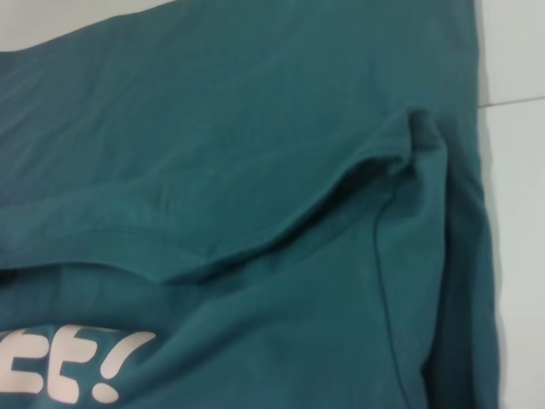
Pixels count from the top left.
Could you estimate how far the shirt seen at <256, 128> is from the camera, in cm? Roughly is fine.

In this image, the depth of the shirt seen at <256, 128> is roughly 37 cm.

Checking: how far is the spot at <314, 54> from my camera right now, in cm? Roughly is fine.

The distance between the lens and the spot at <314, 54> is 39 cm.

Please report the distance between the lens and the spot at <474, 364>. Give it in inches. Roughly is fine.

From where the picture was taken, the spot at <474, 364> is about 9 in away.

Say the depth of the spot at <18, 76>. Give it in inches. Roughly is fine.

Seen from the camera, the spot at <18, 76> lies at a depth of 22 in.

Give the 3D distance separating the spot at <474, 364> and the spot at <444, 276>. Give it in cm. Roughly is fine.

The real-world distance between the spot at <474, 364> and the spot at <444, 276> is approximately 4 cm.

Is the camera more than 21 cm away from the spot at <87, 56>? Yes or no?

yes

